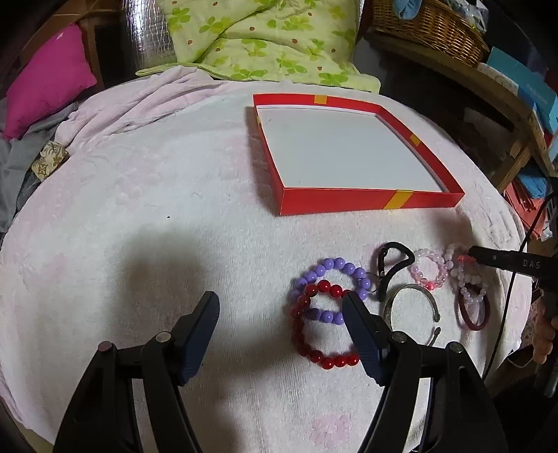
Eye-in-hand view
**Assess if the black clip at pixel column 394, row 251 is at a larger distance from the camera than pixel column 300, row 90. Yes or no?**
no

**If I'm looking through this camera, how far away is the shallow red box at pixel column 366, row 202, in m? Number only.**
0.192

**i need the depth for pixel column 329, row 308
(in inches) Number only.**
5.9

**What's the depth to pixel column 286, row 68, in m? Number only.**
0.540

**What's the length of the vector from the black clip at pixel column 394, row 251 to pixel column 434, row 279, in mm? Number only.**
52

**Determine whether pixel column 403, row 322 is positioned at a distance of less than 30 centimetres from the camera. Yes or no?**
yes

